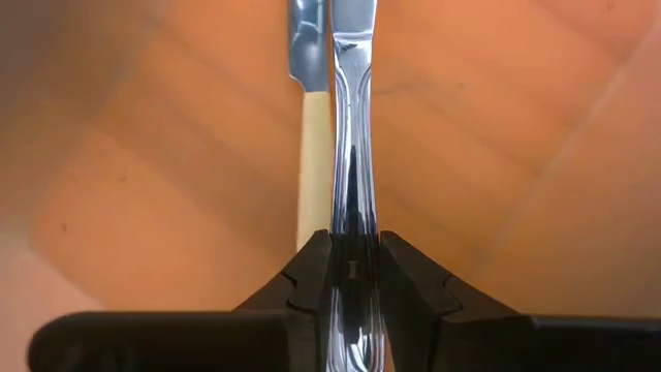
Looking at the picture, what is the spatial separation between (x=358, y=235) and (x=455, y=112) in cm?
6.5

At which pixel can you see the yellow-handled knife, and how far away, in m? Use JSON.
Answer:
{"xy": [312, 155], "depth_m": 0.129}

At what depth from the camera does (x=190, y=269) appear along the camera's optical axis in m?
0.141

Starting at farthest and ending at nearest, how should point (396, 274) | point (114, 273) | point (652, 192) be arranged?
1. point (114, 273)
2. point (652, 192)
3. point (396, 274)

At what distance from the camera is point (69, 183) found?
14.6 centimetres

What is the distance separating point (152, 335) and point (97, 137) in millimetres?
142

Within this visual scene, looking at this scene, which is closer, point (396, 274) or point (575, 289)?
point (396, 274)

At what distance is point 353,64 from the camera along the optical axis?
114mm

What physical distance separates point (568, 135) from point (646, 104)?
0.026 metres

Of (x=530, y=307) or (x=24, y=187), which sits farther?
(x=24, y=187)

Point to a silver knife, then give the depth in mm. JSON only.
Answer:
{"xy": [350, 135], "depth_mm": 112}

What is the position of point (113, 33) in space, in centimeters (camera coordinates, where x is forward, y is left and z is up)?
(14.5, 9.4, 6.7)

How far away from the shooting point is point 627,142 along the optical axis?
0.121 meters

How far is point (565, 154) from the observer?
12.6 centimetres

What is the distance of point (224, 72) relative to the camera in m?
0.140

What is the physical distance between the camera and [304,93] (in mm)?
129

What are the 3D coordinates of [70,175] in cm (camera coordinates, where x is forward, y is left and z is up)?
(14.6, 11.3, 0.6)

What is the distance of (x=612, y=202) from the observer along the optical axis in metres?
0.121

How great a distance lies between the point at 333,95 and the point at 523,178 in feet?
0.262
